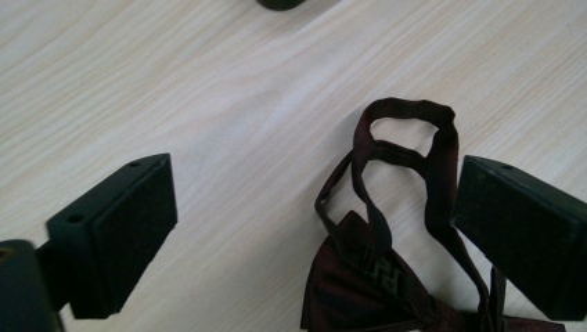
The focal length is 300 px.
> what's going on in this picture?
a dark reddish-black fabric item with a looped strap lies on a pale wood-grain surface, with black gripper fingers on either side of the view.
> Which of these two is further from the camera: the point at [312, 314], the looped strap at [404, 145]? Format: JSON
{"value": "looped strap at [404, 145]"}
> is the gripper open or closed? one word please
open
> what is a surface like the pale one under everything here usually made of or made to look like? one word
wood
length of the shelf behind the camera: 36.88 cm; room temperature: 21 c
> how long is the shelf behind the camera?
36.88 cm
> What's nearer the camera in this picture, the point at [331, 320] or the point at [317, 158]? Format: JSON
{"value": "point at [331, 320]"}
